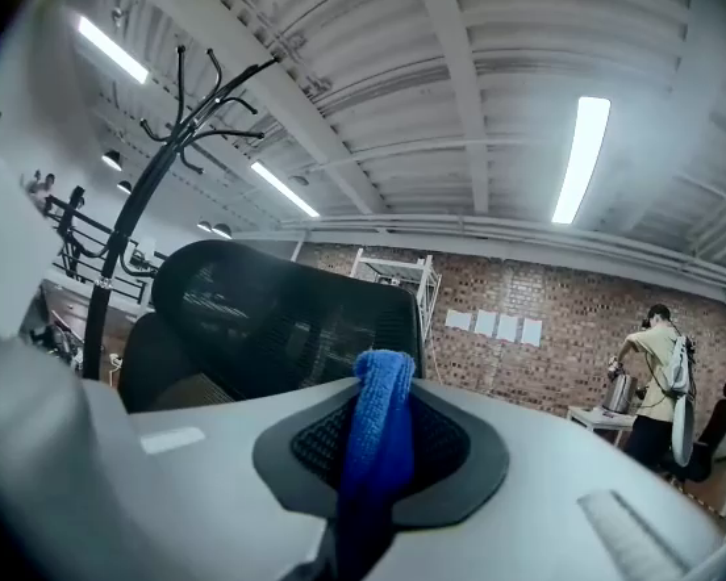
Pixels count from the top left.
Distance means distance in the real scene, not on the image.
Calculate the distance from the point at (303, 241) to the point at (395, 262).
2.88 m or so.

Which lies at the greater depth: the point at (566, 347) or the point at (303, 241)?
The more distant is the point at (303, 241).

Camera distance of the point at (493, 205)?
Looks like 2.18 m.

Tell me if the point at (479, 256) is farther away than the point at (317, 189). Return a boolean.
false

